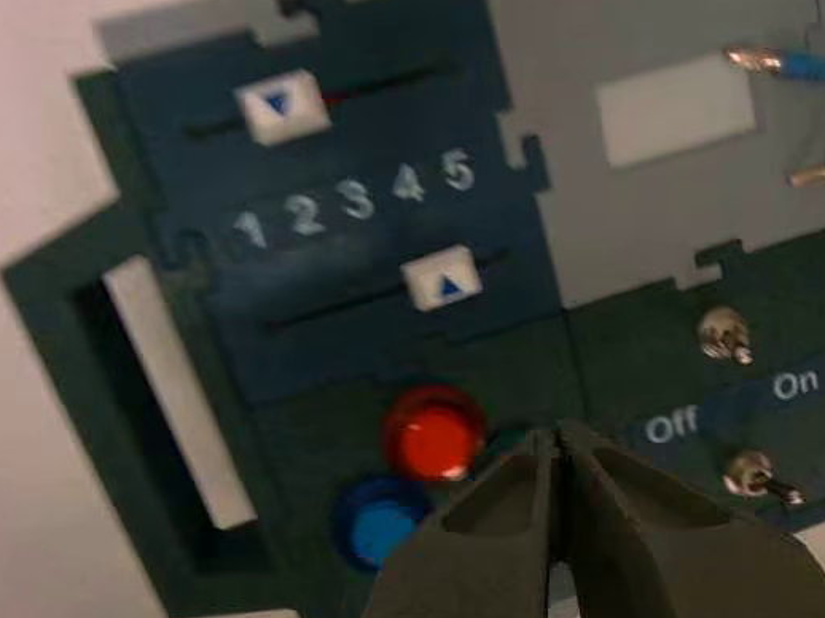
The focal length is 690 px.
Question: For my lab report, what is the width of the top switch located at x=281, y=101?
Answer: approx. 2 cm

